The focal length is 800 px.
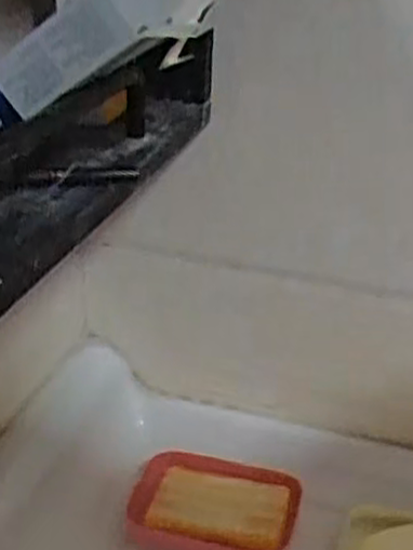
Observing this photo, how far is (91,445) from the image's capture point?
25.55 inches

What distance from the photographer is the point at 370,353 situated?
64.7cm

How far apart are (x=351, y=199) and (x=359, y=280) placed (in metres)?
0.070

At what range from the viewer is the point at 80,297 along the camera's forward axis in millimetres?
684

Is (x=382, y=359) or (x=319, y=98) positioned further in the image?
(x=382, y=359)

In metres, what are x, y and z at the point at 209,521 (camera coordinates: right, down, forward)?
(0.002, 0.190, 0.605)

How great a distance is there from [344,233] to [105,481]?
0.272 m

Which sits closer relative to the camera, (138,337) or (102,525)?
(102,525)

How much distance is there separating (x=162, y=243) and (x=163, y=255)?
0.011 m

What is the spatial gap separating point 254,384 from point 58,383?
166 mm

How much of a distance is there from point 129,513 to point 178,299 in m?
0.182

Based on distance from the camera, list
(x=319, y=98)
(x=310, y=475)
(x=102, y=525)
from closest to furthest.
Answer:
(x=319, y=98), (x=102, y=525), (x=310, y=475)

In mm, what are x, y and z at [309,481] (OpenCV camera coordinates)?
(87, 174, 660)

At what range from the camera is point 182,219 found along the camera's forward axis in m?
0.646

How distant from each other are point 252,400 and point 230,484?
0.085 m

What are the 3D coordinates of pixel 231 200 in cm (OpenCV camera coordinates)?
(2.0, -5.7, 62.6)

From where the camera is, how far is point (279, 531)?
602 mm

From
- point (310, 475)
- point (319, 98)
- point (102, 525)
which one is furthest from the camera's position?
point (310, 475)

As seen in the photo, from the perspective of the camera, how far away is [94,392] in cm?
67.9

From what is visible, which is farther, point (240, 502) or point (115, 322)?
point (115, 322)

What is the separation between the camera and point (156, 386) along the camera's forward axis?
0.718 meters

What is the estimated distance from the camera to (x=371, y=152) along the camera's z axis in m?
0.558

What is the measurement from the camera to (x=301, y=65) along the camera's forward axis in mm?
514
